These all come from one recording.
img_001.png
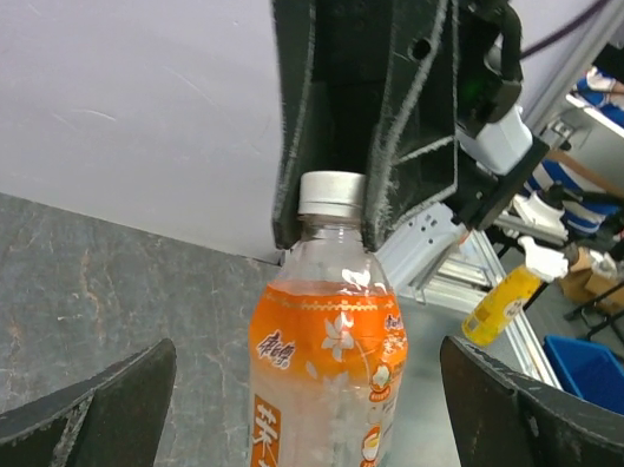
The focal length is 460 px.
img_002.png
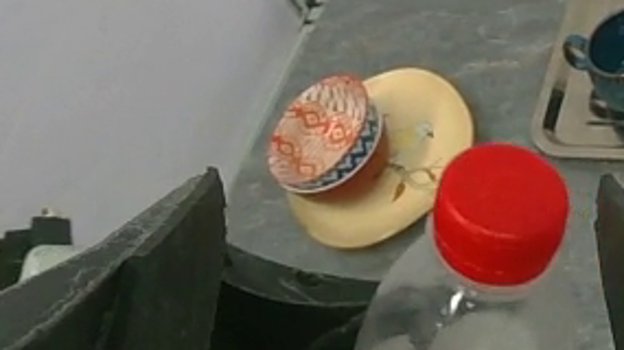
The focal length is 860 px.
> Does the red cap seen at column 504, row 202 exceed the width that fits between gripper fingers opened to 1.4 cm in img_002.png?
yes
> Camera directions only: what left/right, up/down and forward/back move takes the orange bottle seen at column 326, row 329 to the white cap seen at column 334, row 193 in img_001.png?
0.4 cm right, 4.7 cm up and 1.8 cm forward
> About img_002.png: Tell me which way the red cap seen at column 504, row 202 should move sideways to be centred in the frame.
left
